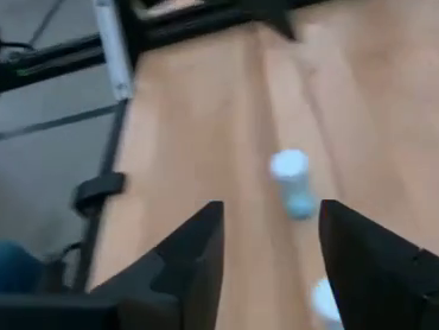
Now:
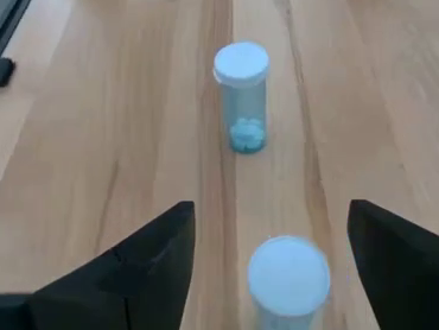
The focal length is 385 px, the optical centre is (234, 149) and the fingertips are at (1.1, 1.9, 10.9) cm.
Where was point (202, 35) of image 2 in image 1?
[253, 134]
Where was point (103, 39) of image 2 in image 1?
[184, 147]
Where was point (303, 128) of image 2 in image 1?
[337, 195]
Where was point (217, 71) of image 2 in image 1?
[273, 174]
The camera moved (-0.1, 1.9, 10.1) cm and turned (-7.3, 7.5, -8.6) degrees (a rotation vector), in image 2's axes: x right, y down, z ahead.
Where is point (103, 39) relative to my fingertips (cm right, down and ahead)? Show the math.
Match in image 1: (184, 147)
Lens distortion: small
Corrected for the turn = (184, 147) rotated by (7.3, -7.5, 8.6) degrees = (136, 85)
Disparity in y = 85 - 39 = 46 px
Pixels from centre = 85 - 149 = -64 px
Depth = (focal length * move down - pixels from centre * move ahead) / disparity = (385 * 1.9 - (-64) * 10.1) / 46 = (731.5 - (-646.4)) / 46 = 1377.9 / 46 = 30.0 cm
Right of the camera = (x - centre x) * depth / focal length = (103 - 234) * 30.0 / 385 = -10.2 cm
Down from the camera = (y - centre y) * depth / focal length = (39 - 149) * 30.0 / 385 = -8.6 cm
Offset = (right, down, depth) - fingertips = (-10.2, -8.6, 30.0) - (1.1, 1.9, 10.9) = (-11.3, -10.5, 19.1) cm
If I closed now, would that point be between the fingertips? no
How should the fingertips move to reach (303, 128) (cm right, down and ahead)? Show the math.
Match in image 1: (337, 195)
Lens distortion: small
Corrected for the turn = (337, 195) rotated by (7.3, -7.5, 8.6) degrees = (280, 156)
Disparity in y = 156 - 128 = 28 px
Pixels from centre = 156 - 149 = 7 px
Depth = (focal length * move down - pixels from centre * move ahead) / disparity = (385 * 1.9 - 7 * 10.1) / 28 = (731.5 - 70.7) / 28 = 660.8 / 28 = 23.6 cm
Right of the camera = (x - centre x) * depth / focal length = (303 - 234) * 23.6 / 385 = 4.2 cm
Down from the camera = (y - centre y) * depth / focal length = (128 - 149) * 23.6 / 385 = -1.3 cm
Offset = (right, down, depth) - fingertips = (4.2, -1.3, 23.6) - (1.1, 1.9, 10.9) = (3.1, -3.2, 12.7) cm
If I closed now, would that point be between the fingertips? no
